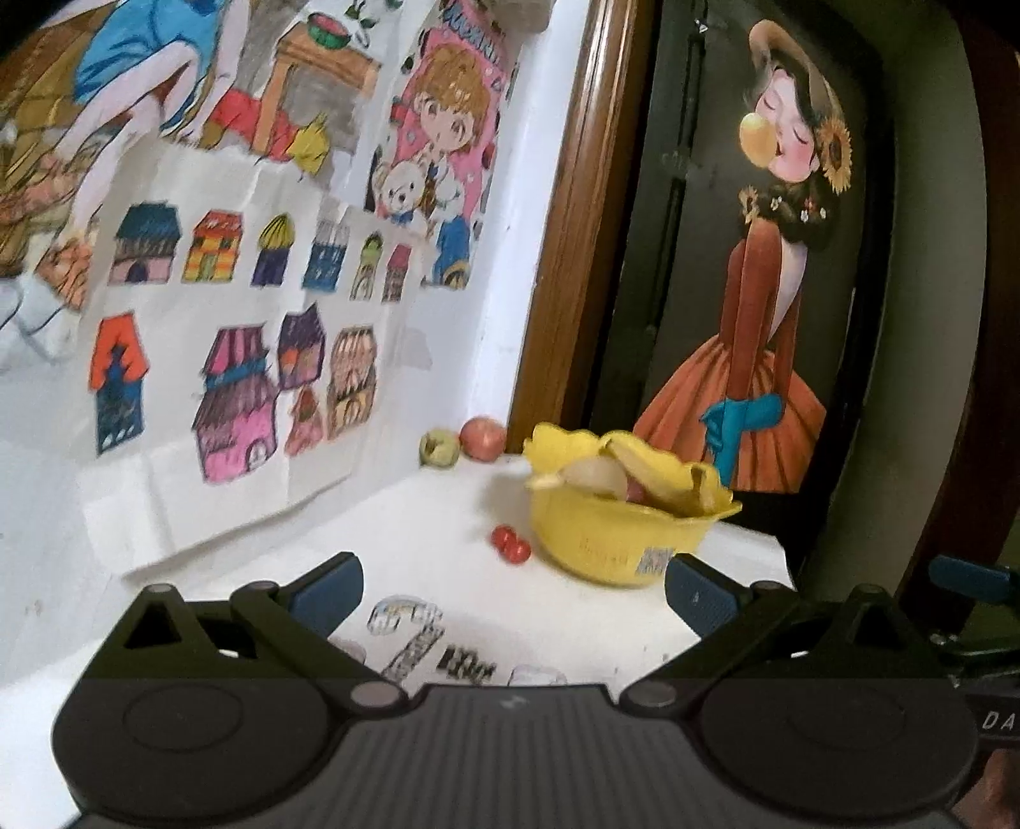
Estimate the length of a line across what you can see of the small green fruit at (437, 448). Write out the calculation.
Actual span ≈ 5.4 cm
Endpoints: (419, 448), (459, 448)
Apparent span = 459 - 419 = 40 px
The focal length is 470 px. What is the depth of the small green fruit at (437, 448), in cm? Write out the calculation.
Depth = focal length · actual span / apparent span = 470 · 5.4 / 40 = 63.5 cm
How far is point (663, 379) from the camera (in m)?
0.932
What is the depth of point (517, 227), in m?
0.662
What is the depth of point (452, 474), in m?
0.615
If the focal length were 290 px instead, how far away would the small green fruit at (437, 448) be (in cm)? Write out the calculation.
Depth = focal length · actual span / apparent span = 290 · 5.4 / 40 = 39.1 cm
